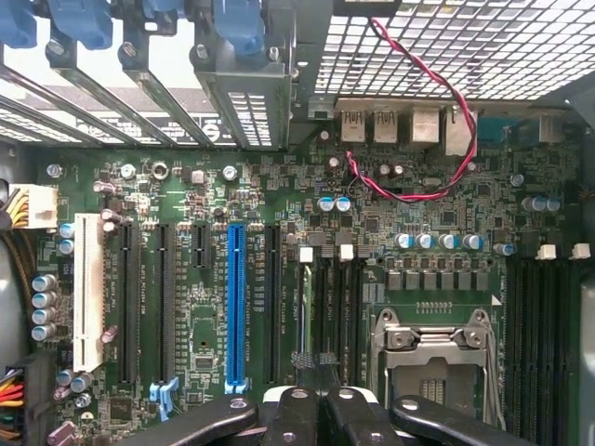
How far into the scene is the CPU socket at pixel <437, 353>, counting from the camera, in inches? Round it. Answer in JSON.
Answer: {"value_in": 8}
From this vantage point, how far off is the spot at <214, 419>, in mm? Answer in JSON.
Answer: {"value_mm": 82}
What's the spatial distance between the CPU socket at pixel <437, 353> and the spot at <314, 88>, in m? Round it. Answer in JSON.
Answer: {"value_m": 0.16}
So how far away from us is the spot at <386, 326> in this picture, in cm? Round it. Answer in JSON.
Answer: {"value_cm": 22}
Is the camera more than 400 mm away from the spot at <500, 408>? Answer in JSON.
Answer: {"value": false}
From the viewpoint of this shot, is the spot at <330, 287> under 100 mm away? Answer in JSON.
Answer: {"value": false}
